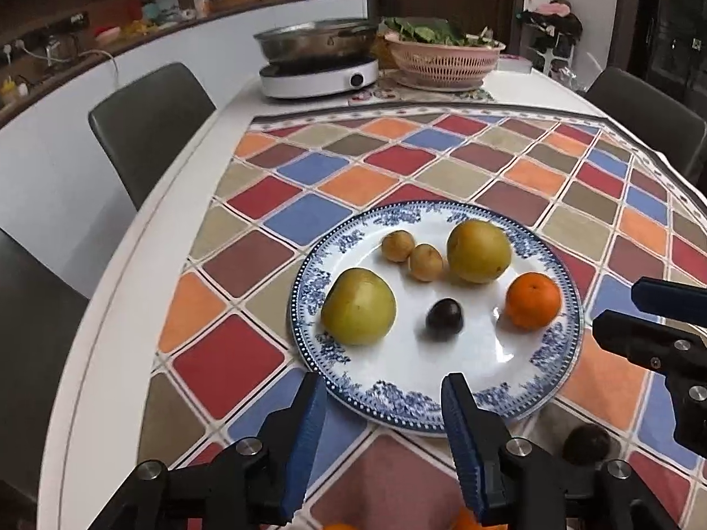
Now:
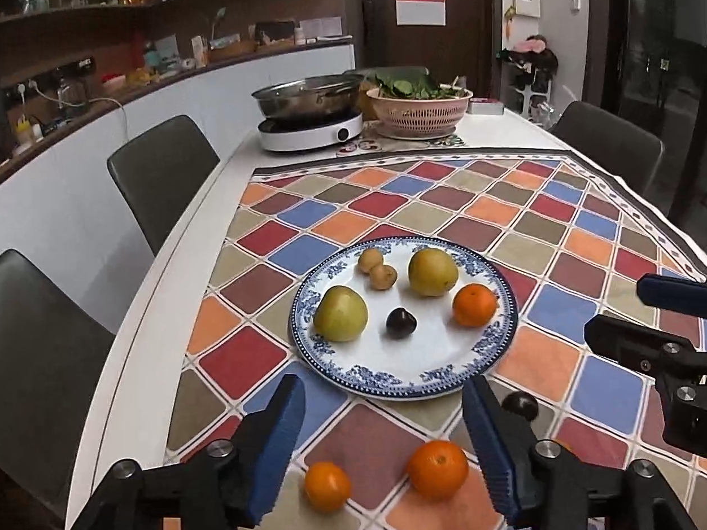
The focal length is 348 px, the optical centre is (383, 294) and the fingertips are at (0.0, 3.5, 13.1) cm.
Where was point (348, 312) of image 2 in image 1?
[369, 306]
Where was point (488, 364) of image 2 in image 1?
[552, 384]
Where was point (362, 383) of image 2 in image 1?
[388, 409]
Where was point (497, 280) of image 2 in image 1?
[555, 267]
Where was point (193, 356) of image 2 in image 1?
[165, 355]
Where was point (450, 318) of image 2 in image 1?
[502, 317]
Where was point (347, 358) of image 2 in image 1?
[366, 369]
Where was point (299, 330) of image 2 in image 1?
[302, 326]
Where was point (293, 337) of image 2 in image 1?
[294, 335]
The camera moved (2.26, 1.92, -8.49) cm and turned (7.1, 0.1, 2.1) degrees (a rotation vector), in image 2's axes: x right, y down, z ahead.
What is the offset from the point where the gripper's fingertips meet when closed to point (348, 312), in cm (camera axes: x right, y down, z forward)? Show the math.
Same point in image 1: (369, 306)
Lens distortion: small
Corrected for the turn = (369, 306) rotated by (-7.1, -0.1, -2.1) degrees = (369, 350)
Parallax in y = 350 - 312 = 38 px
Pixels from centre = 350 - 294 = 56 px
Depth = (focal length * move down - pixels from centre * move ahead) / parallax = (348 * 1.92 - 56 * (-8.49)) / 38 = (668.16 - (-475.44)) / 38 = 1143.6 / 38 = 30.1 cm
Right of the camera = (x - centre x) * depth / focal length = (348 - 383) * 30.1 / 348 = -3.0 cm
Down from the camera = (y - centre y) * depth / focal length = (312 - 294) * 30.1 / 348 = 1.6 cm
From the fingertips = (right, down, depth) - fingertips = (-3.0, 1.6, 30.1) - (0.0, 3.5, 13.1) = (-3.0, -1.9, 17.0) cm
Would the fingertips close on that exact spot? no
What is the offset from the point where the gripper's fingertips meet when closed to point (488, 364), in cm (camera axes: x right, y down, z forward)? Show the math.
Same point in image 1: (552, 384)
Lens distortion: too large to triangulate
Depth ~ 27.3 cm
Right of the camera ~ 8.7 cm
Down from the camera ~ 5.8 cm
From the fingertips = (right, down, depth) - fingertips = (8.7, 5.8, 27.3) - (0.0, 3.5, 13.1) = (8.7, 2.3, 14.2) cm
Would the fingertips close on that exact spot? no
